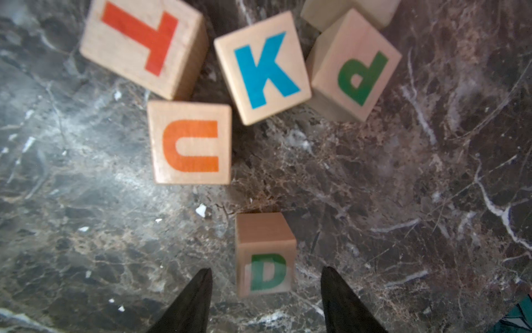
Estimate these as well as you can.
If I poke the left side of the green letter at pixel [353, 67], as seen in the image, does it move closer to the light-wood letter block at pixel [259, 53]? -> no
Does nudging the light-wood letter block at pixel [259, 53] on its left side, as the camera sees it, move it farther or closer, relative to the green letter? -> closer
